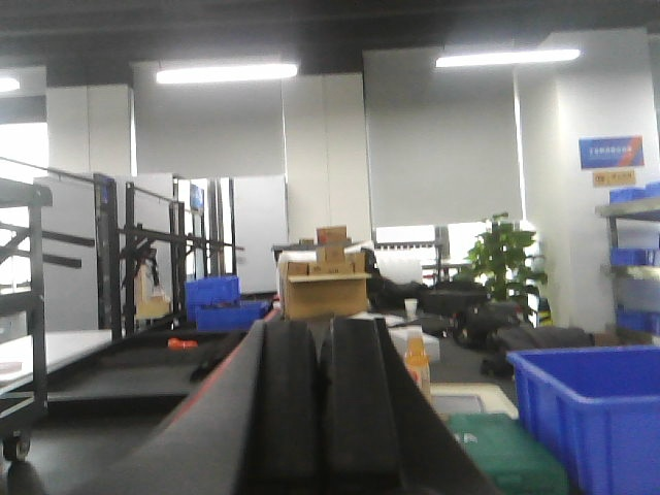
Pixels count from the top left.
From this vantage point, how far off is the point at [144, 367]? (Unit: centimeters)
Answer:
Approx. 235.2 cm
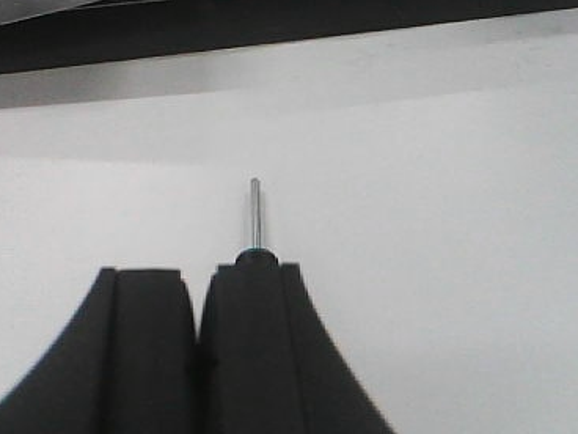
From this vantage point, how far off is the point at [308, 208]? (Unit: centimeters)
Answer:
Approx. 51.4 cm
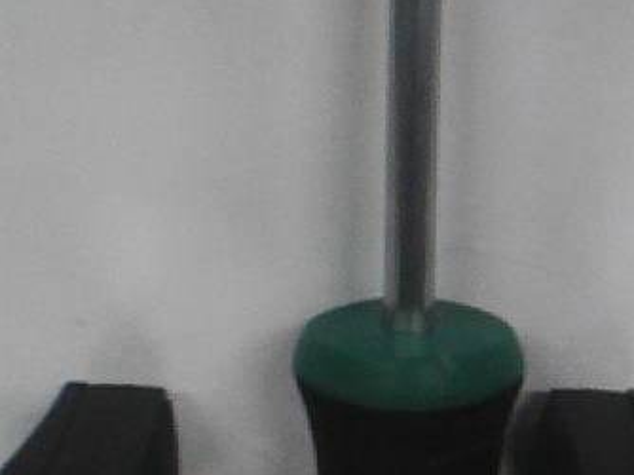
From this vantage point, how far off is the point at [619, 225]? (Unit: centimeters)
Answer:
Approx. 12.2 cm
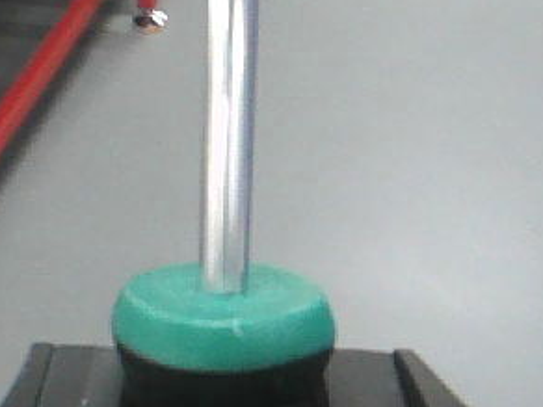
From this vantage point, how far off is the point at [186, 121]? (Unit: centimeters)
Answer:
Approx. 191.1 cm
